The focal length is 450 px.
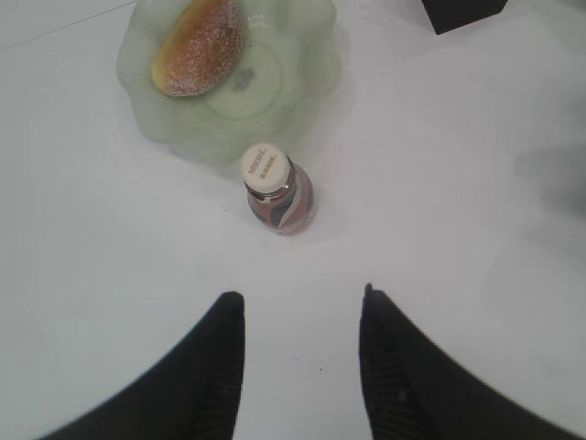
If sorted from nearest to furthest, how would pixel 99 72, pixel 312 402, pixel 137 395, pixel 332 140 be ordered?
pixel 137 395 < pixel 312 402 < pixel 332 140 < pixel 99 72

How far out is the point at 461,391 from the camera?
0.244ft

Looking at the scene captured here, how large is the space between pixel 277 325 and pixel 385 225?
5.65 inches

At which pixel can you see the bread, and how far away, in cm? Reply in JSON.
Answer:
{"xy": [198, 45], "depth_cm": 42.8}

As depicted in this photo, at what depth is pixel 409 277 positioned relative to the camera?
43.3cm

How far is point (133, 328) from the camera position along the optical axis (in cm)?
45.0

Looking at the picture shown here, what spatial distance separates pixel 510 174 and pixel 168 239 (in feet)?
1.133

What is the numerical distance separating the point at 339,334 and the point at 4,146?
0.413 metres

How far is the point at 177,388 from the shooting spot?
7.5 centimetres

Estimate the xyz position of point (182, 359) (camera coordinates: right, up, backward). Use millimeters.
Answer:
(-21, -29, -85)

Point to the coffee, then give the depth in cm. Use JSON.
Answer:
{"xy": [276, 189], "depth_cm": 30.1}

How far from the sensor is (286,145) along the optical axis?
0.468 metres

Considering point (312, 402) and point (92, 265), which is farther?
point (92, 265)

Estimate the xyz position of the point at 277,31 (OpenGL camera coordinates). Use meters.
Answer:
(-0.016, 0.187, -0.488)

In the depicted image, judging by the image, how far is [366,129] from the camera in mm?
463

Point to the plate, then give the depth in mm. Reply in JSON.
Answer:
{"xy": [302, 83], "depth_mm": 470}

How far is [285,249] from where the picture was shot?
44.9 cm

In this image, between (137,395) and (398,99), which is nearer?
(137,395)

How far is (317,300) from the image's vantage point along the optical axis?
0.437 meters

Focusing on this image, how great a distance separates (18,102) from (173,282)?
0.273 m
